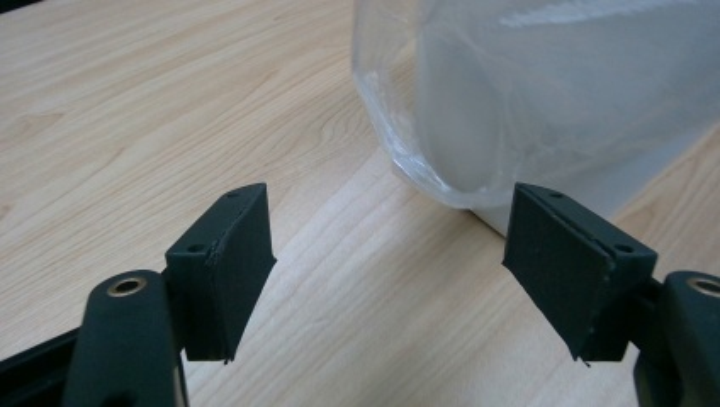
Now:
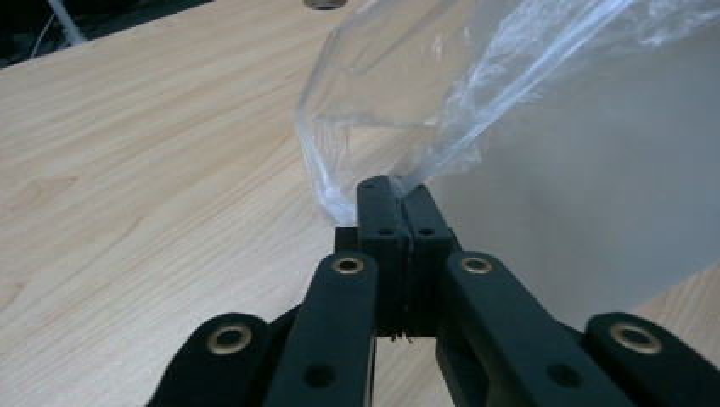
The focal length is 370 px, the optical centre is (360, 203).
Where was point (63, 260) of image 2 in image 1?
[47, 186]
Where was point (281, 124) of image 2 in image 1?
[266, 62]
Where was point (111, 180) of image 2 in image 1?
[96, 115]
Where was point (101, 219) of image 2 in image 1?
[85, 150]
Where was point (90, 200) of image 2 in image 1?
[76, 134]
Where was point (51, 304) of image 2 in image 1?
[35, 224]
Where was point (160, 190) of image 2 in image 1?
[143, 124]
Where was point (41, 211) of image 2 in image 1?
[28, 143]
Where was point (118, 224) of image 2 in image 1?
[101, 154]
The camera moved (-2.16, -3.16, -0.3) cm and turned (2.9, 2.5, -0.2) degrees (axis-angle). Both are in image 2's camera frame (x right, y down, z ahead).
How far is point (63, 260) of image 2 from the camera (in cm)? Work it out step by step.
In image 1: (47, 186)
Lens distortion: small
Corrected for the turn = (47, 186) rotated by (-2.9, -2.5, 0.2) degrees = (19, 203)
Shift in y = 203 - 260 = -57 px
Pixels from centre = 203 - 203 = 0 px
Depth = (focal length * move down - pixels from centre * move ahead) / shift = (370 * (-3.16) - 0 * (-0.3)) / (-57) = (-1169.2 - 0) / (-57) = -1169.2 / (-57) = 20.5 cm
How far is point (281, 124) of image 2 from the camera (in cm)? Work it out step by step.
In image 1: (266, 62)
Lens distortion: small
Corrected for the turn = (266, 62) rotated by (-2.9, -2.5, 0.2) degrees = (251, 81)
Shift in y = 81 - 124 = -43 px
Pixels from centre = 81 - 203 = -122 px
Depth = (focal length * move down - pixels from centre * move ahead) / shift = (370 * (-3.16) - (-122) * (-0.3)) / (-43) = (-1169.2 - 36.6) / (-43) = -1205.8 / (-43) = 28.0 cm
